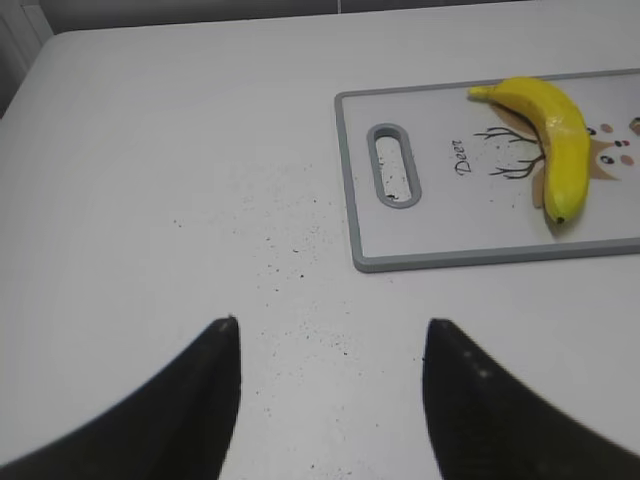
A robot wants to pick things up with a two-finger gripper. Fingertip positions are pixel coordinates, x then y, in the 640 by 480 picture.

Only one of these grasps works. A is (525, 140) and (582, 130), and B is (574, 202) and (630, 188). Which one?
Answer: A

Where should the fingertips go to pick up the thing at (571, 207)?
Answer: [[518, 153], [596, 138]]

